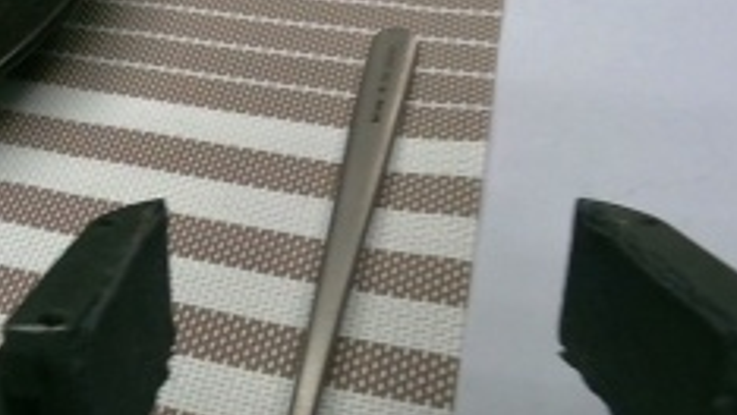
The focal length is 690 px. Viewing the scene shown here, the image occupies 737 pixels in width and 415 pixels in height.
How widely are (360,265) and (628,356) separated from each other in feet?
0.26

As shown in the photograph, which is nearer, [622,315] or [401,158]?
[622,315]

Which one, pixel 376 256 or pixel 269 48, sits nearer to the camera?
pixel 376 256

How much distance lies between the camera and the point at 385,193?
168mm

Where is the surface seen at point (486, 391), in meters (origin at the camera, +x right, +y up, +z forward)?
(0.023, -0.037, 0.141)

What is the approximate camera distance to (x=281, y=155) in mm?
173

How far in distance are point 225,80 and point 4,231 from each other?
0.07 meters

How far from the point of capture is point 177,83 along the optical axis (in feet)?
0.61

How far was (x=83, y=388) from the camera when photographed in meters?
0.06

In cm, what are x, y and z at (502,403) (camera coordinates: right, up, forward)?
(2.6, -3.9, 14.0)

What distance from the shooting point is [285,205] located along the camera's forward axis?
0.16 metres

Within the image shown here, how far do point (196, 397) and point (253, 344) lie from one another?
16 millimetres

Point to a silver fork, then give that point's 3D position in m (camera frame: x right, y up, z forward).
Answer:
[357,237], at (-0.003, -0.007, 0.156)

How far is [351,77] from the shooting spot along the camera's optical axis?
0.622 feet

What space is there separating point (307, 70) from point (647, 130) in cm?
9.1

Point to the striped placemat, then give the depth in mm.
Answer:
(244, 61), 192 mm

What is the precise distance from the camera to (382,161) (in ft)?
0.56

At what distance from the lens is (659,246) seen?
86 mm

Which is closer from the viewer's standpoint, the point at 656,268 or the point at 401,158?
the point at 656,268
